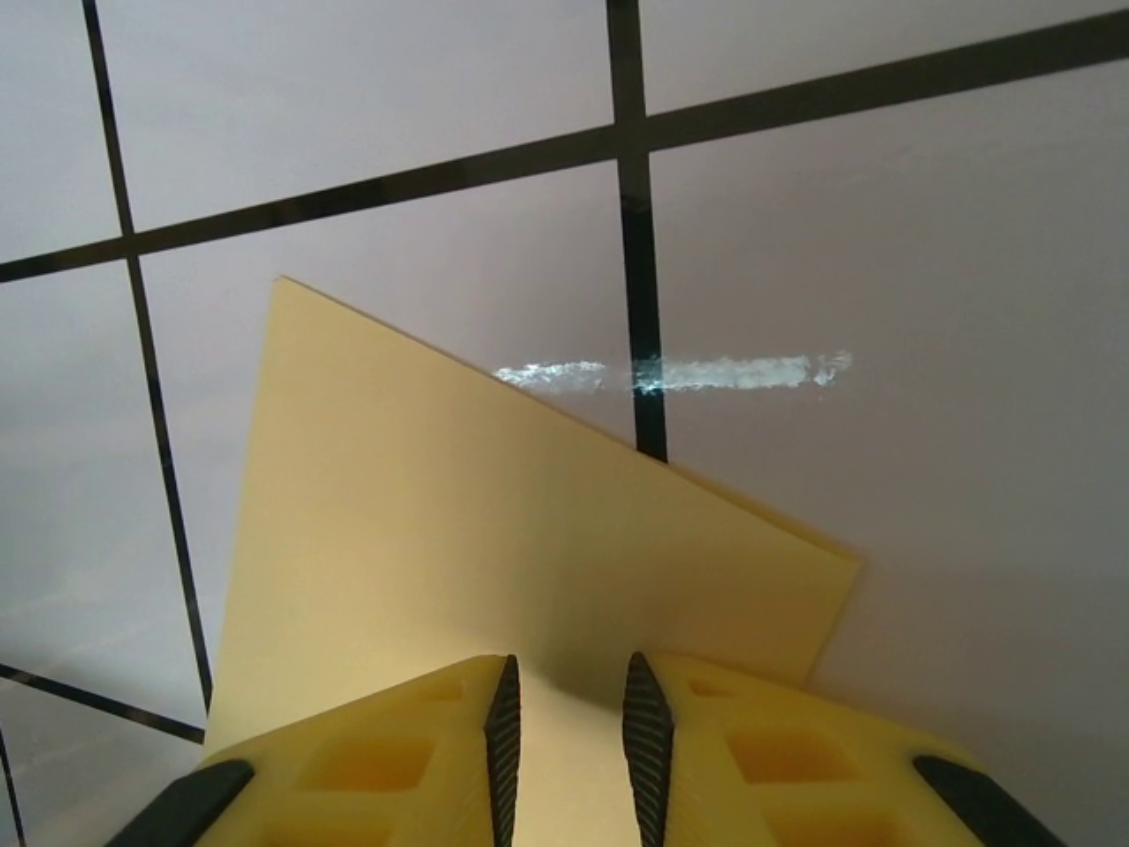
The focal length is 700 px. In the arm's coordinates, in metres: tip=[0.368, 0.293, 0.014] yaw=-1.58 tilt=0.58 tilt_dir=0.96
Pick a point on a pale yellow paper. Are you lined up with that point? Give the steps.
Pale yellow paper: at (433, 519)
Spot straight below the gripper: (590, 677)
Error right in the image ≈ -0.025 m
Error up in the image ≈ 0.020 m
Image right, in the arm's axes = (cos(yaw), sin(yaw)) = (cos(-1.58), sin(-1.58)) = (-0.009, -1.000)
Image up, in the arm's axes = (-sin(yaw), cos(yaw)) = (1.000, -0.009)
Move = error right × image right + error up × image up = -0.025 × (-0.009, -1.000) + 0.020 × (1.000, -0.009) = (0.020, 0.025) m
Target = tip + move = (0.368, 0.293) + (0.020, 0.025) = (0.388, 0.318) m
Length of the move = √(0.020² + 0.025²) = 0.032 m
Lined up (within 0.02 m)? 0.032 ≥ 0.02, so no
